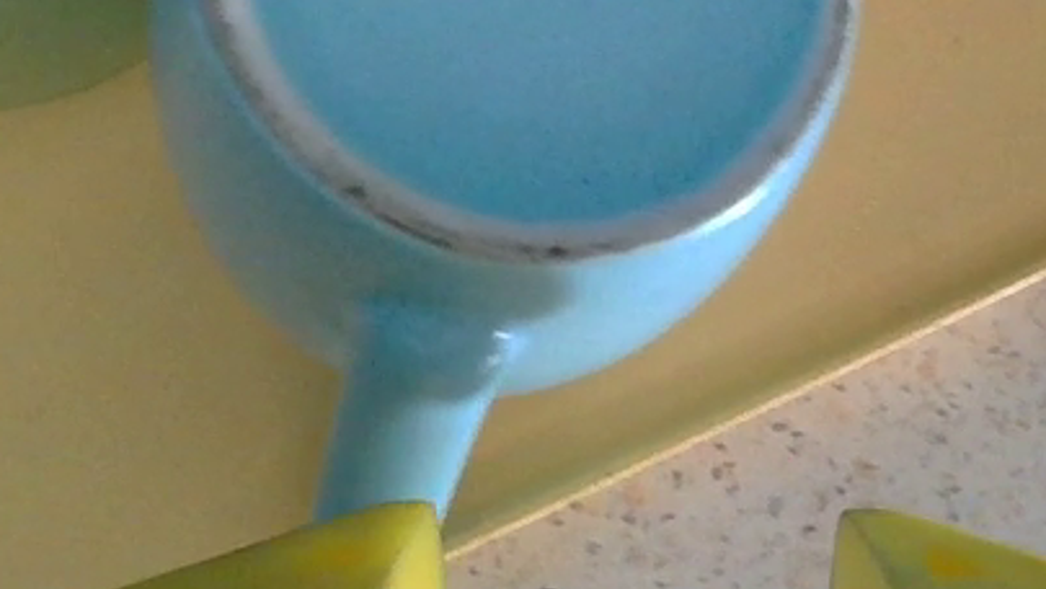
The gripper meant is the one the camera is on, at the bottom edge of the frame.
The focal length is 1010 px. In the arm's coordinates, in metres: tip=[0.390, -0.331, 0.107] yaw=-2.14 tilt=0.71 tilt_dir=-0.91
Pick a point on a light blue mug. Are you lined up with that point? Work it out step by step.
Light blue mug: pixel (520, 11)
Where the gripper would land if lowered vertically: (502, 477)
Offset right in the picture ≈ -0.014 m
Offset up in the picture ≈ 0.046 m
Picture right, in the arm's axes = (cos(yaw), sin(yaw)) = (cos(-2.14), sin(-2.14)) = (-0.539, -0.842)
Picture up, in the arm's axes = (-sin(yaw), cos(yaw)) = (0.842, -0.539)
Move = offset right * picture right + offset up * picture up = -0.014 * (-0.539, -0.842) + 0.046 * (0.842, -0.539) = (0.046, -0.013) m
Goal = tip + move = (0.390, -0.331) + (0.046, -0.013) = (0.436, -0.344) m
Distance to move = sqrt(0.046^2 + (-0.013)^2) = 0.048 m
Lined up (within 0.02 m)? 0.048 >= 0.02, so no
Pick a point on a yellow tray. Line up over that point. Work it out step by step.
Yellow tray: pixel (1036, 117)
Where the gripper would land if lowered vertically: (502, 477)
Offset right in the picture ≈ 0.114 m
Offset up in the picture ≈ 0.073 m
Picture right, in the arm's axes = (cos(yaw), sin(yaw)) = (cos(-2.14), sin(-2.14)) = (-0.539, -0.842)
Picture up, in the arm's axes = (-sin(yaw), cos(yaw)) = (0.842, -0.539)
Move = offset right * picture right + offset up * picture up = 0.114 * (-0.539, -0.842) + 0.073 * (0.842, -0.539) = (0.000, -0.135) m
Goal = tip + move = (0.390, -0.331) + (0.000, -0.135) = (0.390, -0.466) m
Distance to move = sqrt(0.000^2 + (-0.135)^2) = 0.135 m
Lined up already (within 0.02 m)? 0.135 >= 0.02, so no
